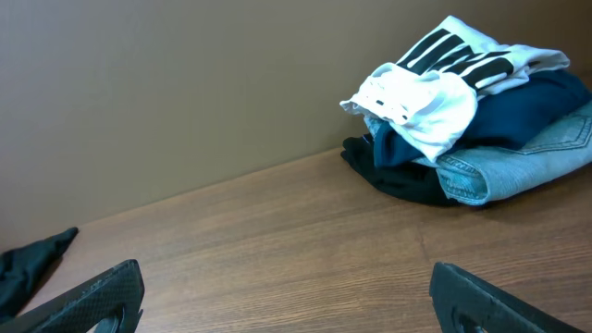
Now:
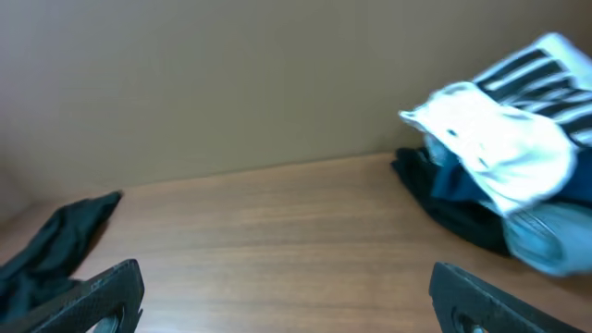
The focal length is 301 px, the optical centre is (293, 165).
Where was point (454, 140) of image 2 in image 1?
[382, 107]
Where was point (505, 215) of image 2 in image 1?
[435, 163]
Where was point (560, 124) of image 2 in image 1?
[461, 76]
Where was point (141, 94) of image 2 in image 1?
[91, 120]
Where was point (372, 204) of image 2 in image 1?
[326, 190]
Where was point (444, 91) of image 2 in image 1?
[373, 74]
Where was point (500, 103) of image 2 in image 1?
[419, 74]
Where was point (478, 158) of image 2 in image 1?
[402, 116]
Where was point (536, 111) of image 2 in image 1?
[443, 71]
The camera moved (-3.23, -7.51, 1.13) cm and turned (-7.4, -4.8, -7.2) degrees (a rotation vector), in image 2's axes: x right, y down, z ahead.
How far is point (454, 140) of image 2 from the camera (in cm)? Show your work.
Same point in image 1: (382, 107)
Lens distortion: small
Without the rotation = (382, 107) rotated by (7.4, 4.8, 7.2) degrees = (423, 77)
Parallax in y = 77 − 140 = -63 px
Pixels from centre = 77 − 165 = -88 px
Depth = (focal length × move down − pixels from centre × move ahead) / parallax = (301 × (-7.51) − (-88) × 1.13) / (-63) = (-2260.51 − (-99.44)) / (-63) = -2161.07 / (-63) = 34.3 cm
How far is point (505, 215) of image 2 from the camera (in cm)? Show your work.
Same point in image 1: (435, 163)
Lens distortion: small
Without the rotation = (435, 163) rotated by (7.4, 4.8, 7.2) degrees = (470, 143)
Parallax in y = 143 − 215 = -72 px
Pixels from centre = 143 − 165 = -22 px
Depth = (focal length × move down − pixels from centre × move ahead) / parallax = (301 × (-7.51) − (-22) × 1.13) / (-72) = (-2260.51 − (-24.86)) / (-72) = -2235.65 / (-72) = 31.1 cm
